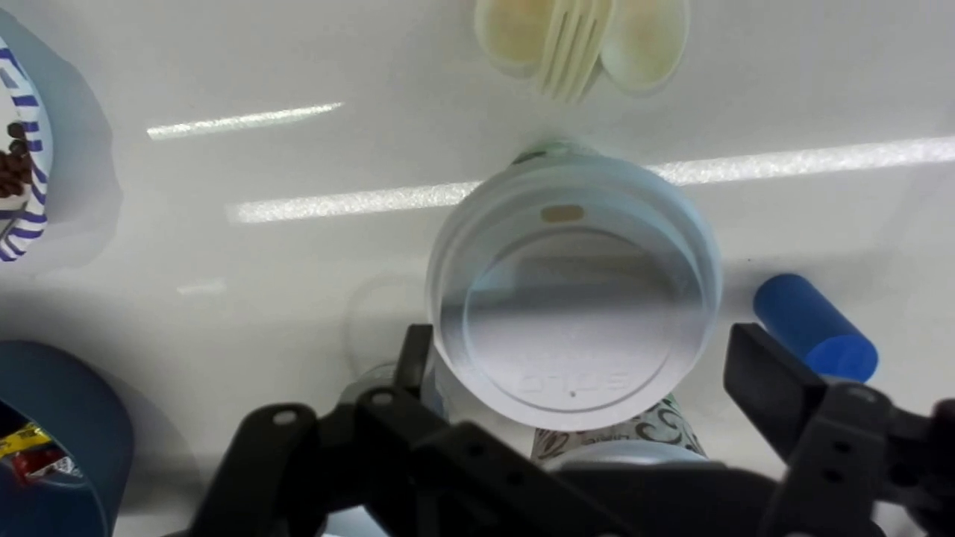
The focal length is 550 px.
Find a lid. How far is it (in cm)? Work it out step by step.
Pixel: (574, 306)
Edges: (524, 424), (618, 159)
Apparent size = sqrt((618 - 524)^2 + (424 - 159)^2) = 281 px
Physical size ≈ 8.5 cm
Distance from the camera = focal length * physical size / apparent size = 550 * 8.5 / 281 = 16.6 cm
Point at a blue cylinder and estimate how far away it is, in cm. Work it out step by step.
Pixel: (813, 324)
Edges: (764, 282), (865, 381)
Apparent size = sqrt((865 - 764)^2 + (381 - 282)^2) = 141 px
Physical size ≈ 6.5 cm
Distance from the camera = focal length * physical size / apparent size = 550 * 6.5 / 141 = 25.4 cm
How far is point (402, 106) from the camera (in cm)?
26.1
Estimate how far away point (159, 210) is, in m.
0.295
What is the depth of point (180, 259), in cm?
30.7
